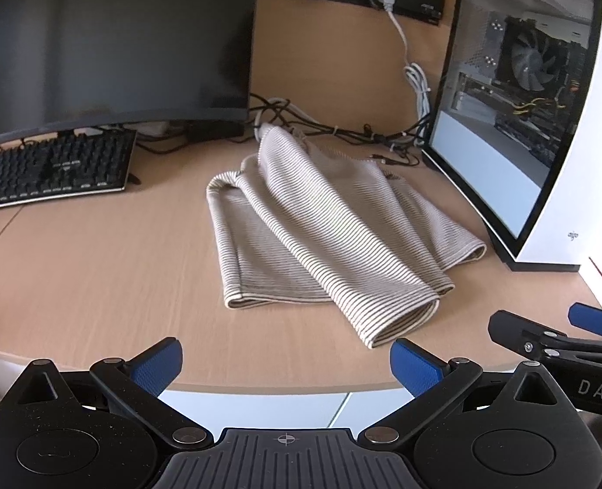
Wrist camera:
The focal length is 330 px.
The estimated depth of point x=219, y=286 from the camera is 30.8 cm.
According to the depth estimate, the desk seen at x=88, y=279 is 29.0 cm from the camera.
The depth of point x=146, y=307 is 27.5 cm.
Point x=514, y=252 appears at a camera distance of 37.9 cm.
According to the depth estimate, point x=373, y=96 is 61.7 cm from the camera.
